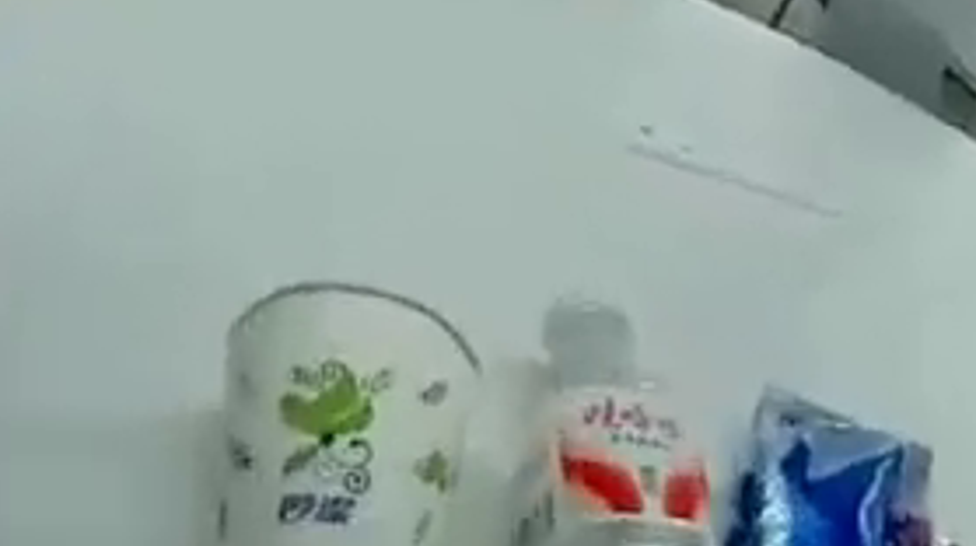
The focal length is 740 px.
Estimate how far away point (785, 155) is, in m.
0.614
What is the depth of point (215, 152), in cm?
33.9
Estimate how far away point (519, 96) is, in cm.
49.6
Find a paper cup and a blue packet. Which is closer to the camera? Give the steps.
Paper cup: at (351, 383), depth: about 17.9 cm
Blue packet: at (834, 488), depth: about 25.3 cm
Comparison: 17.9 < 25.3
Answer: paper cup
